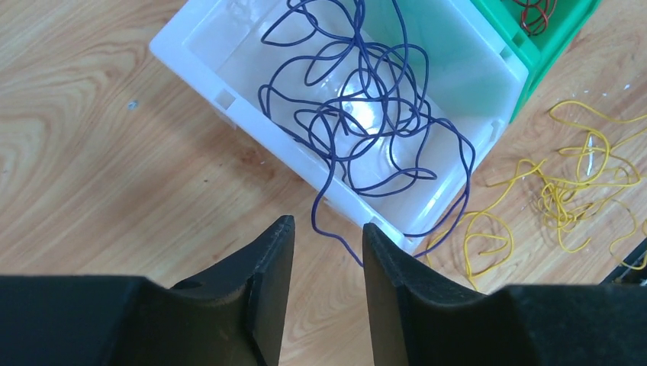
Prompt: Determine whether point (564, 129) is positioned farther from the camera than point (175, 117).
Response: Yes.

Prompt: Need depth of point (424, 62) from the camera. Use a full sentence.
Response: From the viewpoint of this photo, point (424, 62) is 21.7 cm away.

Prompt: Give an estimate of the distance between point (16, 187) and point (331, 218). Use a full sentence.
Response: Point (16, 187) and point (331, 218) are 18.9 cm apart.

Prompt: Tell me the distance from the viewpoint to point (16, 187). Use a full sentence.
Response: The camera is separated from point (16, 187) by 18.8 cm.

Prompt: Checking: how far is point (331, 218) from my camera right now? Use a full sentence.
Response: From the lens, point (331, 218) is about 23.6 cm away.

